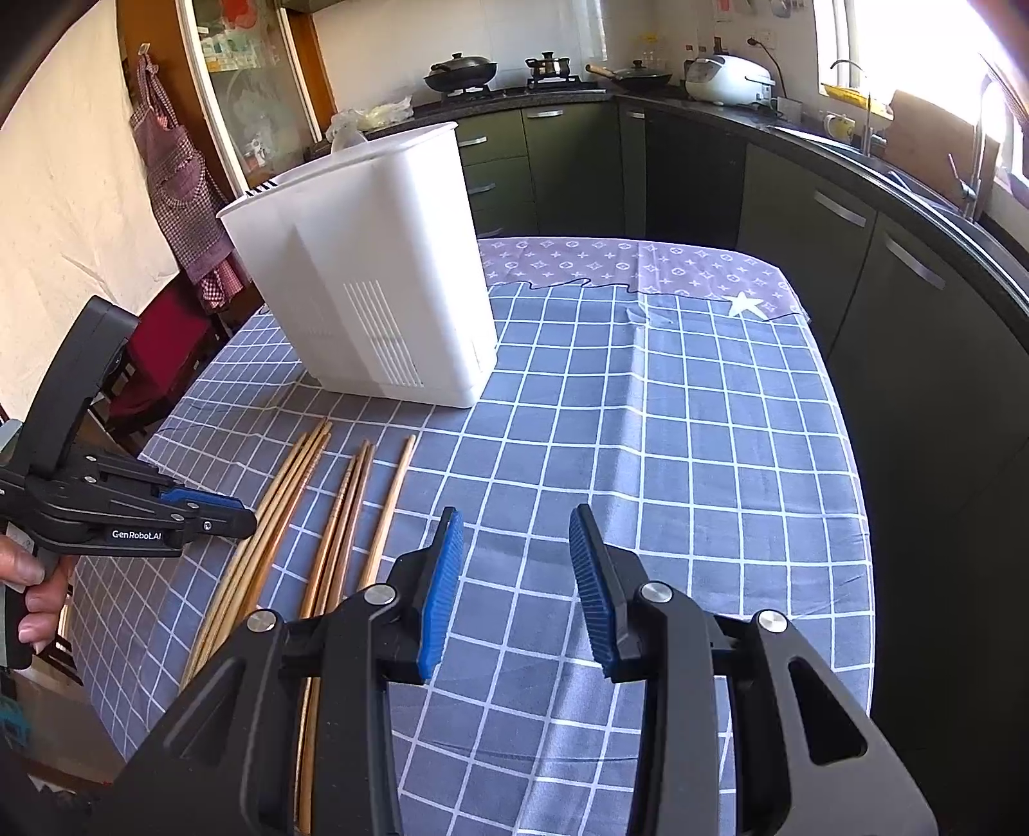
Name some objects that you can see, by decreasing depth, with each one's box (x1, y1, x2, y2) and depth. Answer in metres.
1. clear plastic bag: [354, 96, 414, 131]; 1.299 m
2. wooden chopstick: [181, 433, 309, 687]; 0.183 m
3. wooden chopstick: [358, 435, 417, 589]; 0.178 m
4. white plastic bin: [219, 122, 496, 408]; 0.164 m

